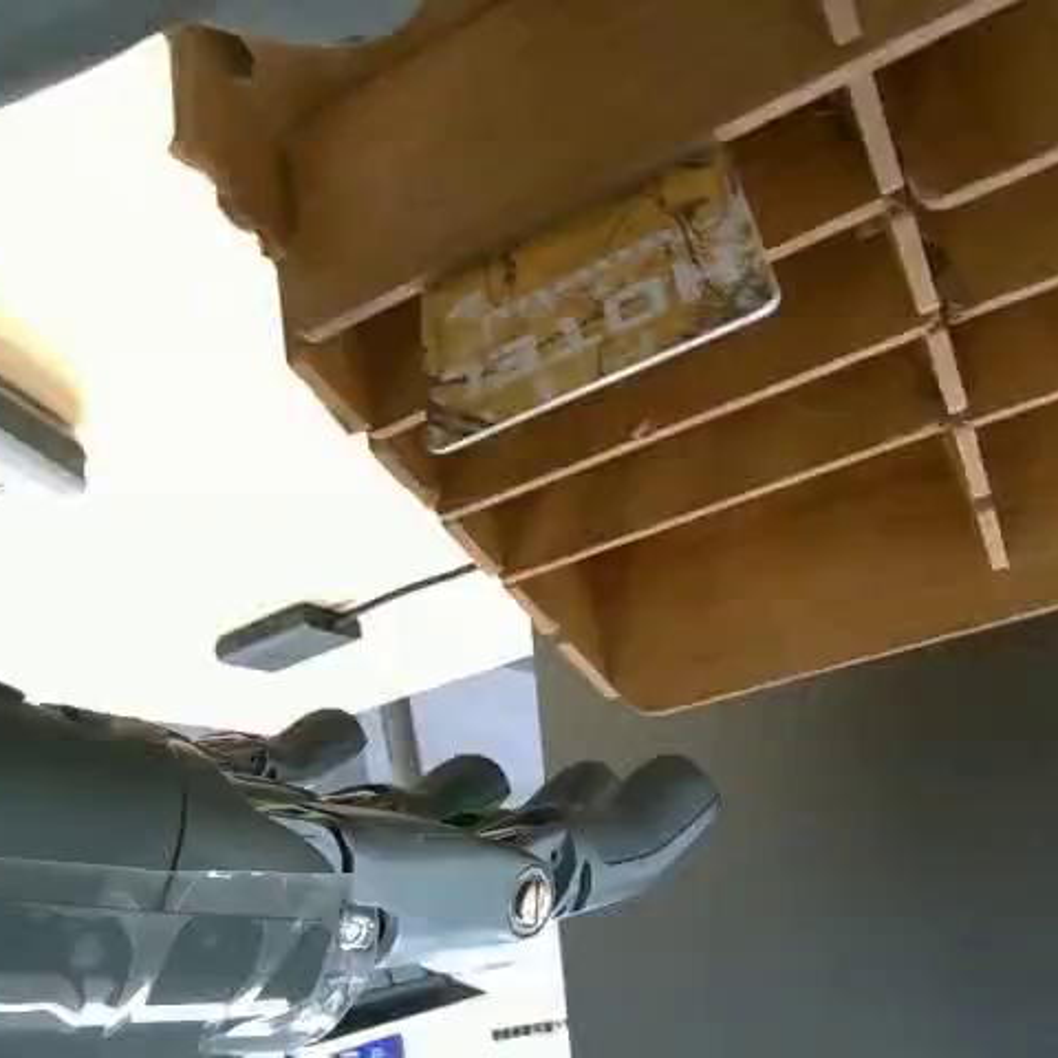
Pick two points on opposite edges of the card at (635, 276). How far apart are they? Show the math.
Physical size ≈ 5.4 cm
Opposite edges: (424, 367), (755, 226)
Apparent size = sqrt((755 - 424)^2 + (367 - 226)^2) = 360 px
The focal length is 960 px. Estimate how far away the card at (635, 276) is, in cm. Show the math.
Depth = focal length * physical size / apparent size = 960 * 5.4 / 360 = 14.4 cm
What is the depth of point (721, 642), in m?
0.25
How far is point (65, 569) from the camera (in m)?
0.43
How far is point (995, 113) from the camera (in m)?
0.15
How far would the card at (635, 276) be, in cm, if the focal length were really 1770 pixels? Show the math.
Depth = focal length * physical size / apparent size = 1770 * 5.4 / 360 = 26.6 cm
